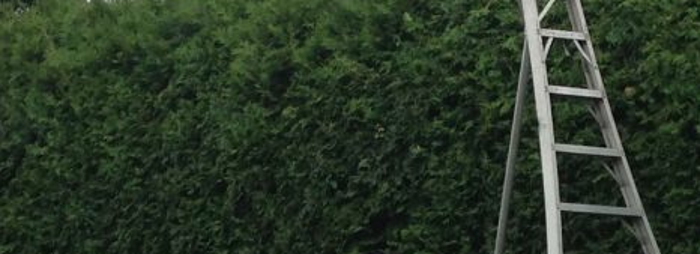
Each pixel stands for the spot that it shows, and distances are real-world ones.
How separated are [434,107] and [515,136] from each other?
4.87ft

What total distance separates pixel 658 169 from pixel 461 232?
1.24 metres

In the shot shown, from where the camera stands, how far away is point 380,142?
8.69 metres

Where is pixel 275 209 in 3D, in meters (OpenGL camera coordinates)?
(-0.38, -0.43, -9.29)

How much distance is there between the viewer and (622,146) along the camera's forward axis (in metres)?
7.40

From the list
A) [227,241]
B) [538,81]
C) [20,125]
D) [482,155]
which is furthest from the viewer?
[20,125]

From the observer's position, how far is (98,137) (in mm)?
10666

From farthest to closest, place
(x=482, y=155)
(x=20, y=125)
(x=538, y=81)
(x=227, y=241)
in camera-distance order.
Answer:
(x=20, y=125) > (x=227, y=241) > (x=482, y=155) > (x=538, y=81)

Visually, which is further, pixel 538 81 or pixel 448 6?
pixel 448 6

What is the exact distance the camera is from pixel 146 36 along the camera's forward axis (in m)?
10.5

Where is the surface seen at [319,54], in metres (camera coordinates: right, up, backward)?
(-0.16, 0.38, -9.29)

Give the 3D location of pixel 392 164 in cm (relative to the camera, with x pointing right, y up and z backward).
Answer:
(21, -18, -861)

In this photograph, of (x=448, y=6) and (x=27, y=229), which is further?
(x=27, y=229)

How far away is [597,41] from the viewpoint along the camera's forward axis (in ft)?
25.2

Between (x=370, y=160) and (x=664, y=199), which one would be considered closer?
(x=664, y=199)

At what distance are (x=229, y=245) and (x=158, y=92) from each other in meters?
1.21

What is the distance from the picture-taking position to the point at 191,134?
392 inches

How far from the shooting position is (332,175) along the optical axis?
353 inches

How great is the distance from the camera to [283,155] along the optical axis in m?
9.28

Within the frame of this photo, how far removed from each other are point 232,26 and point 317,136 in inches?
44.9

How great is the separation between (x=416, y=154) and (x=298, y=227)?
3.23ft

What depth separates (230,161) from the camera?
31.5 feet

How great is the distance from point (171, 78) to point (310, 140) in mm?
1397
